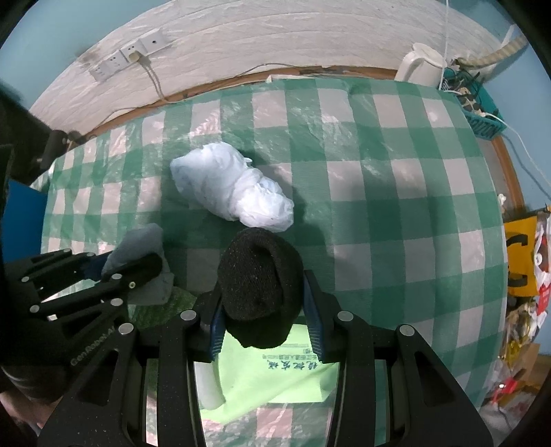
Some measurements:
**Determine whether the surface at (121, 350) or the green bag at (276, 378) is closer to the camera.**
The surface at (121, 350).

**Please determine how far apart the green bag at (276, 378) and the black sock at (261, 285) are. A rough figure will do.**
Approximately 10 cm.

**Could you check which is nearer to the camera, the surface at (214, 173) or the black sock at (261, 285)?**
The black sock at (261, 285).

